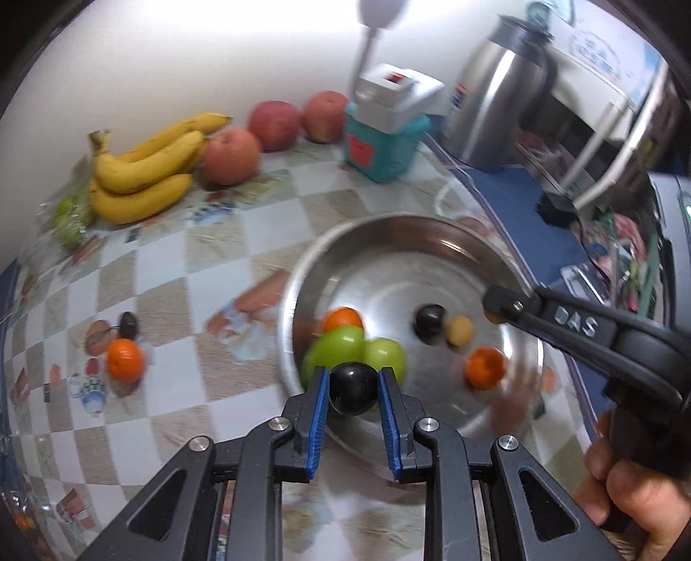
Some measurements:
Given pixel (372, 480) and pixel (360, 171), return the one farther from the camera. pixel (360, 171)
How far back from the lens is pixel (305, 422)? [mm] Digits only. 82
What depth would a depth sensor at the camera report for pixel (292, 146)? [mm] Digits only. 321
Find the distance between pixel (292, 146) and pixel (396, 100). [mm] Digits only. 191
How long would a straight line from pixel (360, 171) to pixel (305, 422) be? [mm] Digits only. 307
please estimate depth for pixel (321, 281)
[mm] Digits only. 221
